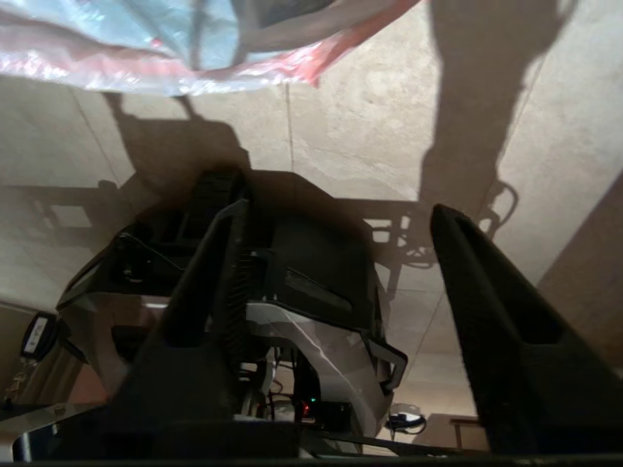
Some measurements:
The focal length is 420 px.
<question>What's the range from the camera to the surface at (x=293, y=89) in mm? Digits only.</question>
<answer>548</answer>
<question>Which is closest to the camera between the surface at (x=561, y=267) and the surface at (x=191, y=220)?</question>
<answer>surface at (x=191, y=220)</answer>
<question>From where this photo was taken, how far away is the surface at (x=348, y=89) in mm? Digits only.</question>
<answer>539</answer>
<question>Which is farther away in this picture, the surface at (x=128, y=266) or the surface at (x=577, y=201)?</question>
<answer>surface at (x=577, y=201)</answer>
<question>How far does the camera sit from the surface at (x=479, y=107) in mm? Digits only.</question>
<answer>541</answer>
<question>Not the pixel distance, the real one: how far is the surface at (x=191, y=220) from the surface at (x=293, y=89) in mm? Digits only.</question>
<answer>226</answer>
